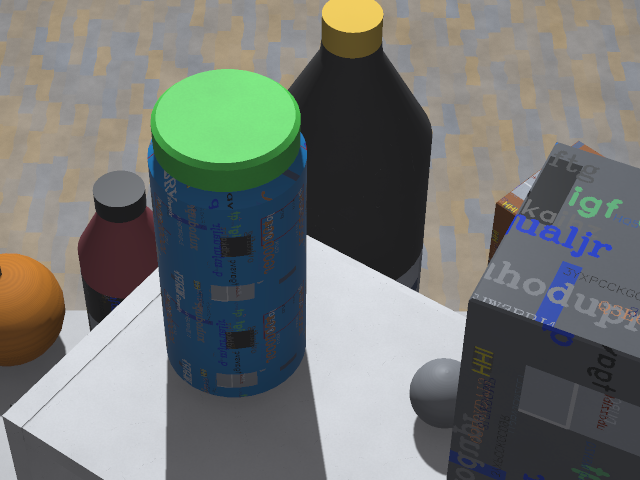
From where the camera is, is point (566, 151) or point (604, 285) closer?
point (604, 285)

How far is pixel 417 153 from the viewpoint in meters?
0.776

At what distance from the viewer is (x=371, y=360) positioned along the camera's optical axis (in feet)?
2.208

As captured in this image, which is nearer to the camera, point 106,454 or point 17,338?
point 106,454

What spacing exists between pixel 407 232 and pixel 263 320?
0.670 feet

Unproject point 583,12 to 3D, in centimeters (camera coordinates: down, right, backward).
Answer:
(-33.5, 38.8, -223.2)

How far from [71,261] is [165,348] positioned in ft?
4.032

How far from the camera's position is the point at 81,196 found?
1960mm

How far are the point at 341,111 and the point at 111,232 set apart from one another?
19.1cm

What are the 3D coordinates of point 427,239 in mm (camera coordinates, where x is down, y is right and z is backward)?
(-1, 136, -1914)

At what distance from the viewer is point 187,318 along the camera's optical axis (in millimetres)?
621

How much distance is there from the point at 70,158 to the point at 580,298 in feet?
5.363

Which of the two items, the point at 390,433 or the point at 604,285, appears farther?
the point at 390,433

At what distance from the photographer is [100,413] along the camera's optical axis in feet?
2.138

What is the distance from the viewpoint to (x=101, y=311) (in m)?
0.913

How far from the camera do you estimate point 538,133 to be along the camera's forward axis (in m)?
2.051

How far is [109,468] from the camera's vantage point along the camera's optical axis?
0.632m
